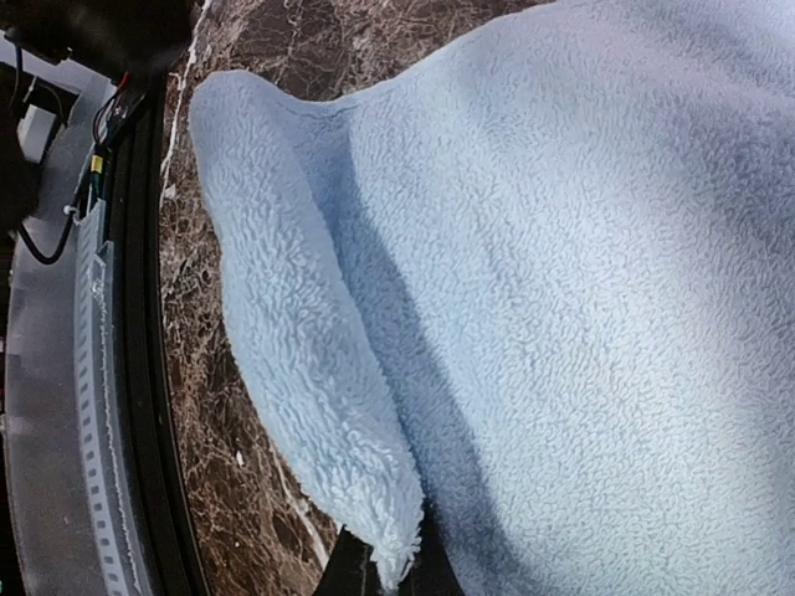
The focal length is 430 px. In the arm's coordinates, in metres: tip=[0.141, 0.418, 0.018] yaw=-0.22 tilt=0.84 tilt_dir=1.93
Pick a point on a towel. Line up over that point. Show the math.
Towel: pixel (509, 260)
Going straight down, the gripper lands at: (387, 514)
Offset right in the picture ≈ 0.032 m
Offset up in the picture ≈ 0.057 m
Picture right, in the arm's axes = (cos(yaw), sin(yaw)) = (cos(-0.22), sin(-0.22)) = (0.976, -0.218)
Picture up, in the arm's axes = (-sin(yaw), cos(yaw)) = (0.218, 0.976)
Move = offset right · picture right + offset up · picture up = 0.032 · (0.976, -0.218) + 0.057 · (0.218, 0.976) = (0.044, 0.049) m
Target = tip + move = (0.141, 0.418) + (0.044, 0.049) = (0.185, 0.467) m
Distance to move = √(0.044² + 0.049²) = 0.066 m
Already lined up (within 0.02 m)? 0.066 ≥ 0.02, so no
